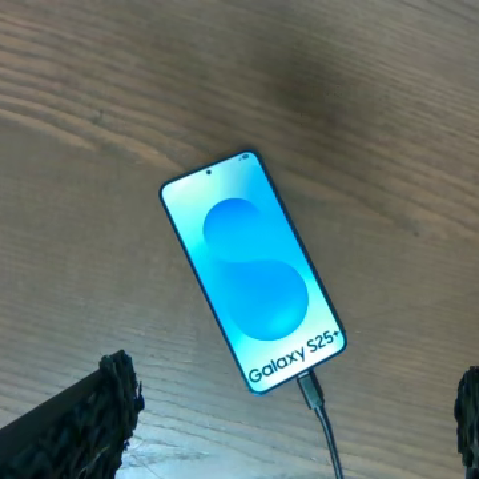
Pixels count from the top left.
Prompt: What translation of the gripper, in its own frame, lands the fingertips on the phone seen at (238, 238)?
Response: Left by 4.1 cm / down by 6.0 cm / forward by 20.0 cm

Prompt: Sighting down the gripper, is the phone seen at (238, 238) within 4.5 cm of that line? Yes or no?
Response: No

